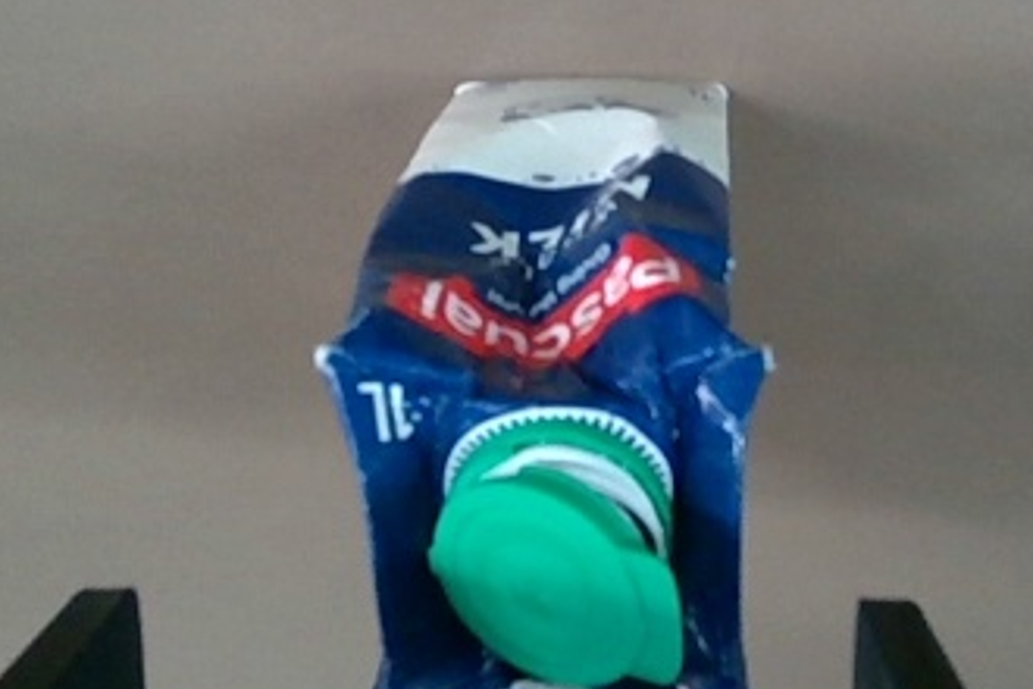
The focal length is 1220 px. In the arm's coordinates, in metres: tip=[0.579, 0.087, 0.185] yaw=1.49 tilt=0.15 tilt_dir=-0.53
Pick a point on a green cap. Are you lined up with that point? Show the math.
Green cap: pixel (552, 565)
Spot straight below the gripper: (510, 627)
Offset right in the picture ≈ 0.007 m
Offset up in the picture ≈ 0.015 m
Picture right, in the arm's axes = (cos(yaw), sin(yaw)) = (cos(1.49), sin(1.49)) = (0.081, 0.997)
Picture up, in the arm's axes = (-sin(yaw), cos(yaw)) = (-0.997, 0.081)
Move = offset right × picture right + offset up × picture up = 0.007 × (0.081, 0.997) + 0.015 × (-0.997, 0.081) = (-0.014, 0.008) m
Goal = tip + move = (0.579, 0.087) + (-0.014, 0.008) = (0.565, 0.095) m
Length of the move = √((-0.014)² + 0.008²) = 0.016 m
Lined up (within 0.02 m)? 0.016 < 0.02, so yes
